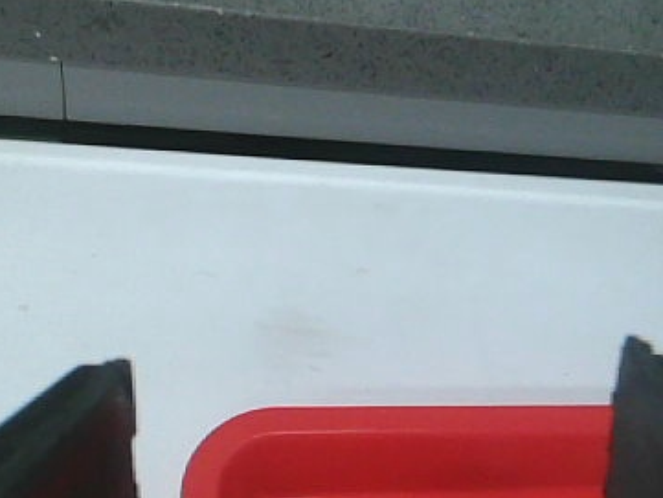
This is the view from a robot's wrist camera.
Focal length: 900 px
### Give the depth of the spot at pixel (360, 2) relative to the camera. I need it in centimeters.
The depth at the spot at pixel (360, 2) is 47.6 centimetres.

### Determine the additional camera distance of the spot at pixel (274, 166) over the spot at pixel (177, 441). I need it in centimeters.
Taking the spot at pixel (177, 441) as the reference, the spot at pixel (274, 166) is farther away by 13.2 centimetres.

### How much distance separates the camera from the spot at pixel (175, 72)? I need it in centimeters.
The spot at pixel (175, 72) has a depth from the camera of 47.7 centimetres.

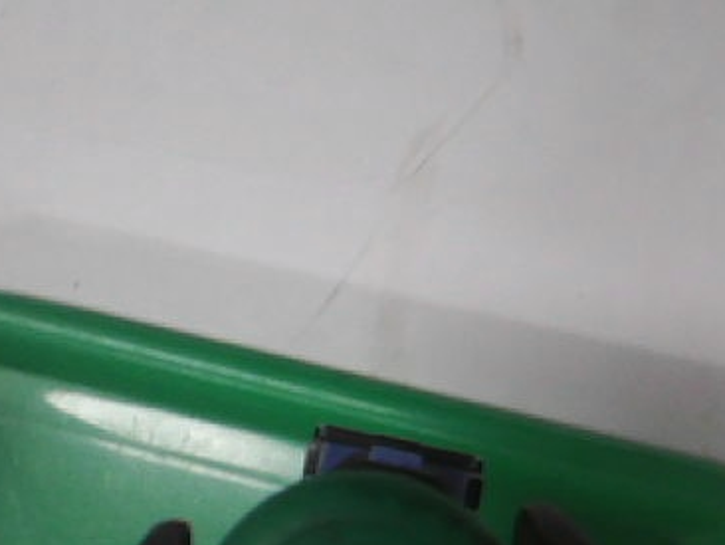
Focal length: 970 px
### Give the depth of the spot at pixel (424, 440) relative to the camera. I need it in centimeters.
The depth at the spot at pixel (424, 440) is 23.7 centimetres.

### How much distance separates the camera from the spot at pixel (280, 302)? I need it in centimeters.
The spot at pixel (280, 302) has a depth from the camera of 27.2 centimetres.

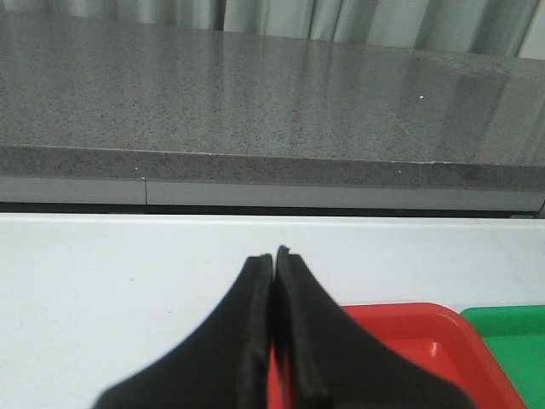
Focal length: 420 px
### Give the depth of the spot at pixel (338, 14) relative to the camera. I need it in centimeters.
The depth at the spot at pixel (338, 14) is 100.8 centimetres.

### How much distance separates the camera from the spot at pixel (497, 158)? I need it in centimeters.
The spot at pixel (497, 158) has a depth from the camera of 60.4 centimetres.

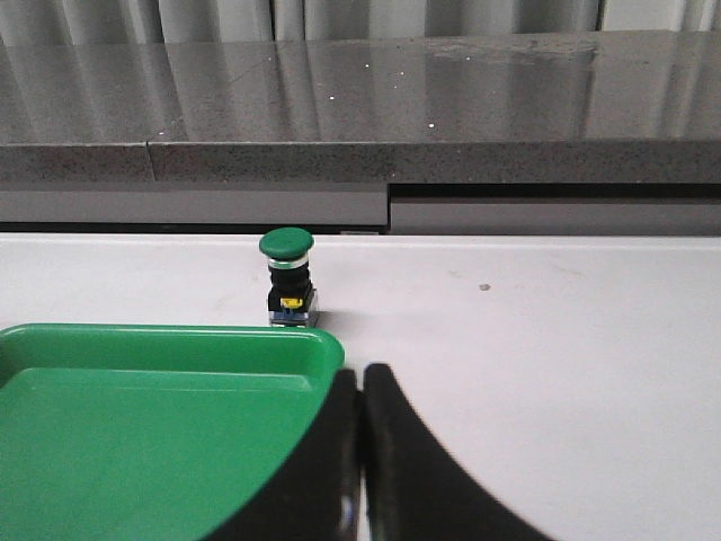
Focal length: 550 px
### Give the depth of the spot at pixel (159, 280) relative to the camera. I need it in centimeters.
The depth at the spot at pixel (159, 280) is 49.5 centimetres.

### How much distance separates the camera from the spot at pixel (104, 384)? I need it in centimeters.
The spot at pixel (104, 384) has a depth from the camera of 37.6 centimetres.

